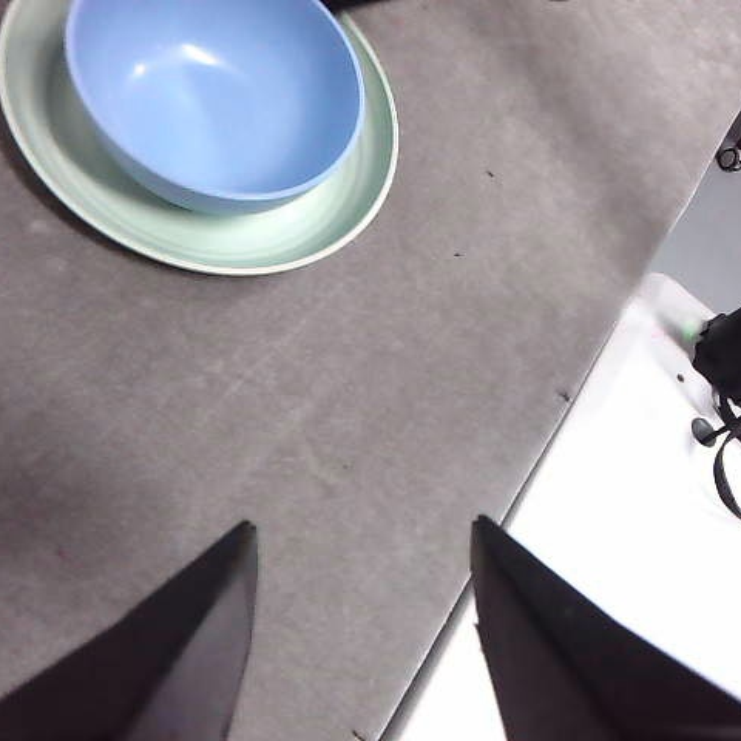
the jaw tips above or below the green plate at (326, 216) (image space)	below
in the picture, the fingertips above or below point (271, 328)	below
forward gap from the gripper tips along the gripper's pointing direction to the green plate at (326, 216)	11.5 inches
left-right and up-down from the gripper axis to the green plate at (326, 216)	left by 0.9 inches and up by 0.6 inches
